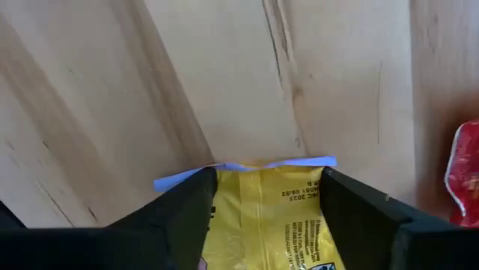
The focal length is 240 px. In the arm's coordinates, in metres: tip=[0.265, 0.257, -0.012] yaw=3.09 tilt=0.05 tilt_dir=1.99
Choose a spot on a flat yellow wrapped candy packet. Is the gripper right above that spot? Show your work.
Flat yellow wrapped candy packet: pixel (265, 218)
Spot straight below the gripper: (267, 177)
Gap right in the image ≈ -0.003 m
Gap up in the image ≈ -0.009 m
Image right, in the arm's axes = (cos(yaw), sin(yaw)) = (cos(3.09), sin(3.09)) = (-0.999, 0.052)
Image up, in the arm's axes = (-sin(yaw), cos(yaw)) = (-0.052, -0.999)
Move = gap right × image right + gap up × image up = -0.003 × (-0.999, 0.052) + (-0.009) × (-0.052, -0.999) = (0.003, 0.009) m
Goal = tip + move = (0.265, 0.257) + (0.003, 0.009) = (0.268, 0.266) m
Length of the move = √(0.003² + 0.009²) = 0.009 m
Lined up (within 0.02 m)? 0.009 < 0.02, so yes
